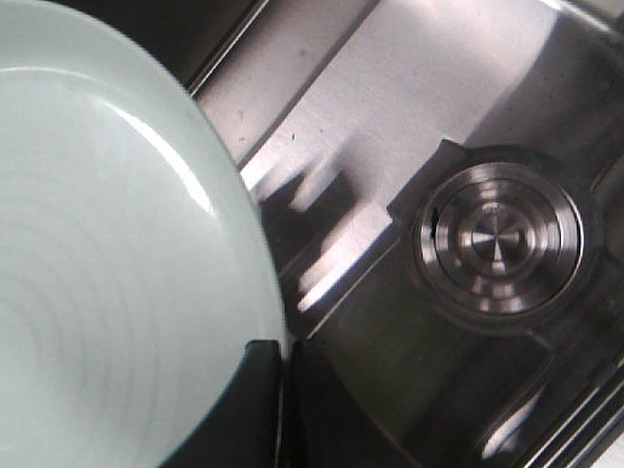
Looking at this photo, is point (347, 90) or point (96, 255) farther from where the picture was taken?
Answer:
point (347, 90)
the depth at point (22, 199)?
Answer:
approx. 6.8 inches
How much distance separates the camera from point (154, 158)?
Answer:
approx. 6.4 inches
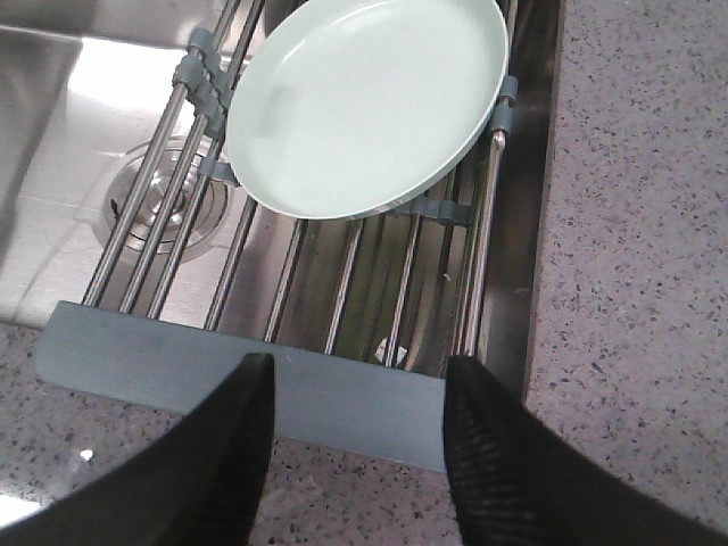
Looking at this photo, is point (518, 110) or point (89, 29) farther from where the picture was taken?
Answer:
point (89, 29)
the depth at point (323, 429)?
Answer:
approx. 8.2 inches
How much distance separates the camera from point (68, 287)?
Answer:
approx. 19.0 inches
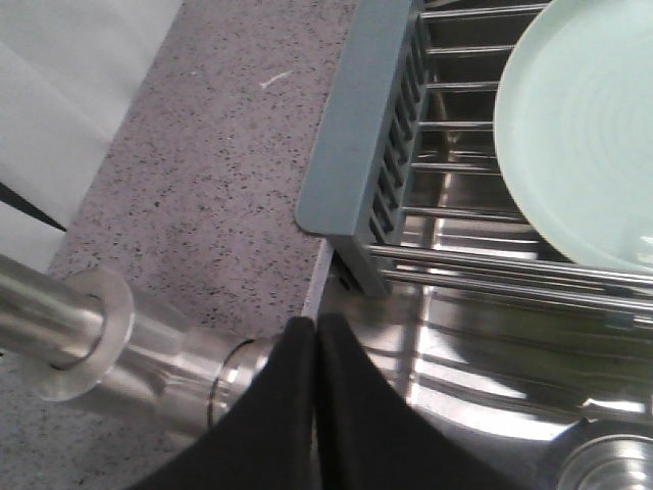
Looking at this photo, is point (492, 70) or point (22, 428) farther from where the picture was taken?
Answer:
point (492, 70)
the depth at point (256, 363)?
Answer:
approx. 7.7 inches
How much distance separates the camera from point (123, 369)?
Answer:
approx. 6.6 inches
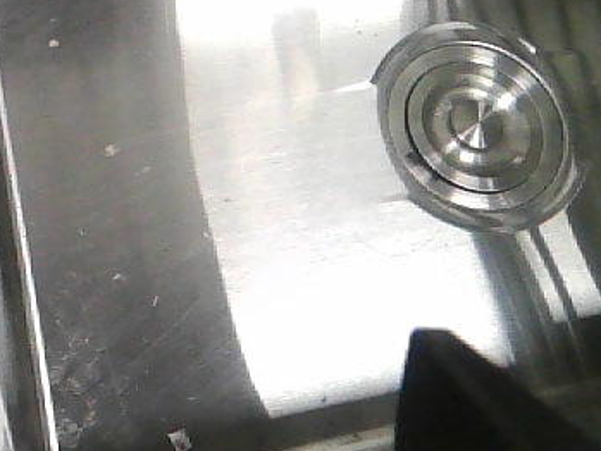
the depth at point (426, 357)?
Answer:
approx. 4.4 inches
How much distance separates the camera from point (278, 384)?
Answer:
approx. 17.9 inches
